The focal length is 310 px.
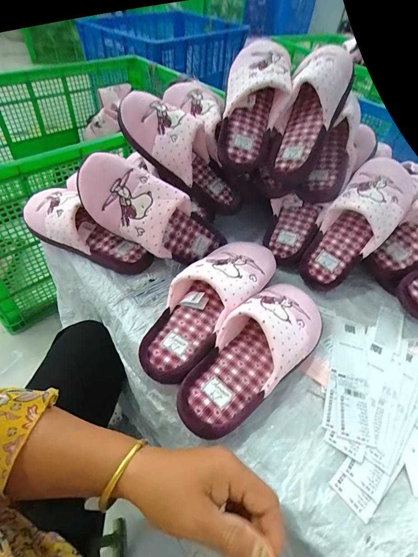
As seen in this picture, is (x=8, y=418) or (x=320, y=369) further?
(x=320, y=369)

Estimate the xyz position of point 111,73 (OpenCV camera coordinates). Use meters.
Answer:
(-0.417, -0.871, 1.315)

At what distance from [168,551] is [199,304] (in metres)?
0.617

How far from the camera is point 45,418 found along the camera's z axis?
29.0 cm

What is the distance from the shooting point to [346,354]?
44.9cm

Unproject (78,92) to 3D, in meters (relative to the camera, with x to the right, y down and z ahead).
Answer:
(-0.561, -0.795, 1.323)

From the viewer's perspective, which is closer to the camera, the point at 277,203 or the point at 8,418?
the point at 8,418

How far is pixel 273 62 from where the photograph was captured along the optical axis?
0.519 m

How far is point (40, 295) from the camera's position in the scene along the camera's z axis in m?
0.962

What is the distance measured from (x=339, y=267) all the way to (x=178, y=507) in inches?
16.42

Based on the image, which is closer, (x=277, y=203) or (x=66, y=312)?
(x=277, y=203)

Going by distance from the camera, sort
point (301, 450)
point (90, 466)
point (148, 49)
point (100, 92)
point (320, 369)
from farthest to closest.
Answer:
point (148, 49)
point (100, 92)
point (320, 369)
point (301, 450)
point (90, 466)

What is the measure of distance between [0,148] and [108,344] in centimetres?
99.1

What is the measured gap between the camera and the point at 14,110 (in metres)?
1.073

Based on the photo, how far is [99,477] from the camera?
274 mm

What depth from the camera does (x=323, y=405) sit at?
39.4cm

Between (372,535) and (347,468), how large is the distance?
0.058 meters

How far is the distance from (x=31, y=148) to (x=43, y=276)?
0.545 metres

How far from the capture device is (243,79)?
0.508 meters

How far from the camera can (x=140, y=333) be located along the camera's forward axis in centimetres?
44.3

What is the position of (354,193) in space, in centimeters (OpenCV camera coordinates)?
(23.8, -13.9, 50.3)

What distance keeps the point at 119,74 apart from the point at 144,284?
1.282 metres

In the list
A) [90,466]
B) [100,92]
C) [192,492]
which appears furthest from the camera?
[100,92]
